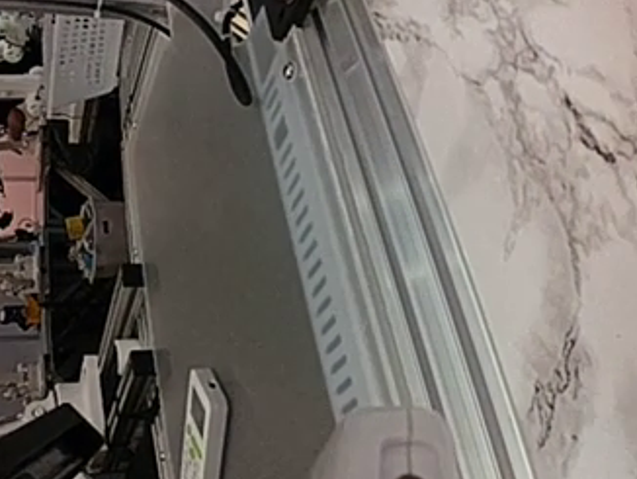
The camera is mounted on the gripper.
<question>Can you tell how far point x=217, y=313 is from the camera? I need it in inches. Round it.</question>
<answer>Around 20 in</answer>
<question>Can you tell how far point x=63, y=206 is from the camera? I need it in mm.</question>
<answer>Around 3436 mm</answer>
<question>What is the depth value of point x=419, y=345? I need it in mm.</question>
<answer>Around 271 mm</answer>
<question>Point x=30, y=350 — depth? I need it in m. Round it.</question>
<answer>Around 3.39 m</answer>
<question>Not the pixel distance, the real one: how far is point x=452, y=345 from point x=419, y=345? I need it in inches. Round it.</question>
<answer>Around 1 in</answer>
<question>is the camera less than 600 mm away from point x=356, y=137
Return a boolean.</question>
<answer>True</answer>
